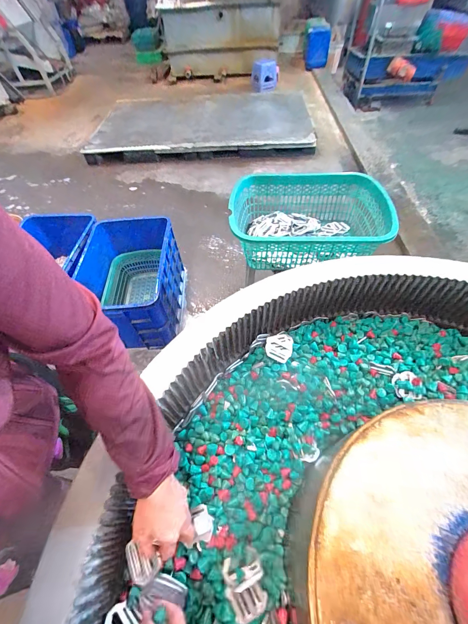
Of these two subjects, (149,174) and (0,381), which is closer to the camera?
(0,381)

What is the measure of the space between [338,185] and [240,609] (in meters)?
1.014

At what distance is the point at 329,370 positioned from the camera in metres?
0.578

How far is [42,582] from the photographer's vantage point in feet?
1.029

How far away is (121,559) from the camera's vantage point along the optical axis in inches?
16.18

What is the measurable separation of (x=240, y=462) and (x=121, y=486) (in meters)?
0.203

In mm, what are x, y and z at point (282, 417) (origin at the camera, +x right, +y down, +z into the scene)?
(96, 209, 540)

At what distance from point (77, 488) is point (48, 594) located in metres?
0.102

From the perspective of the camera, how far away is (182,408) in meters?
0.531

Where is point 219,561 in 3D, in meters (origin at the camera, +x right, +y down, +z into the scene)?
(-0.023, 0.390, 0.425)

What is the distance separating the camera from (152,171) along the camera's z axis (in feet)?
7.979

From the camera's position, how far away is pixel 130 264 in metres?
1.676

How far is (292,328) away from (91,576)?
0.534m

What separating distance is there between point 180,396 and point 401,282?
512 mm

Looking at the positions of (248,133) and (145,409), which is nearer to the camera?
(145,409)

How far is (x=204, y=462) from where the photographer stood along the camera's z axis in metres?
0.498

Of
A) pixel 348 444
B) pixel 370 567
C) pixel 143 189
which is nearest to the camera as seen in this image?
pixel 370 567

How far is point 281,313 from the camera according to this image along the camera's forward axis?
60.9 cm

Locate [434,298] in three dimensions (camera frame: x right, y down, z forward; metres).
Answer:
(0.442, -0.030, 0.598)

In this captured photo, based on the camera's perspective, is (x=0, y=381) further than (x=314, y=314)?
No

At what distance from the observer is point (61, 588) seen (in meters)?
0.314

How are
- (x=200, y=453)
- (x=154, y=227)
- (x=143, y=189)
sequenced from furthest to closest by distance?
(x=143, y=189) > (x=154, y=227) > (x=200, y=453)

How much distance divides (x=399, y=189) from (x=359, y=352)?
77.18 inches
